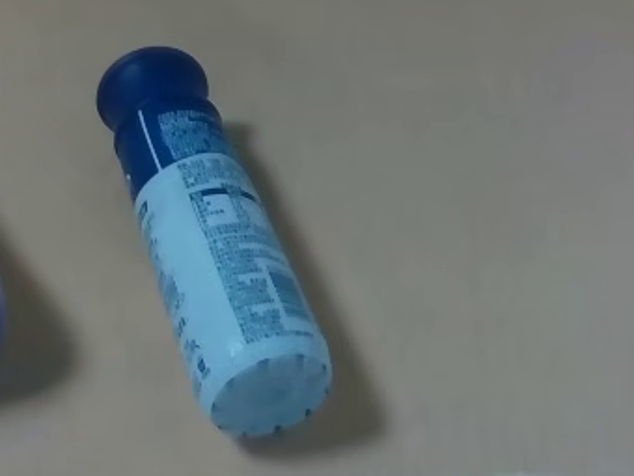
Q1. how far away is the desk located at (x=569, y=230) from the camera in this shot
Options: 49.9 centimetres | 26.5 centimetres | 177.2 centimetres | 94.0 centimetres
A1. 49.9 centimetres

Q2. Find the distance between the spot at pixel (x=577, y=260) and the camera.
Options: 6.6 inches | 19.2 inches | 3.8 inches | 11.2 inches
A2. 19.2 inches

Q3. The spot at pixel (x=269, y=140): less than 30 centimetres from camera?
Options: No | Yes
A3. No

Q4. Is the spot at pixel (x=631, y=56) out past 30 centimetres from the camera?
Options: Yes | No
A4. Yes

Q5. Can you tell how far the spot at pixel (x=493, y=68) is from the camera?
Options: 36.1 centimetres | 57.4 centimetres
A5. 57.4 centimetres

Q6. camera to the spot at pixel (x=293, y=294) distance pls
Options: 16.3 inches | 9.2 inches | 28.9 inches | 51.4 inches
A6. 16.3 inches

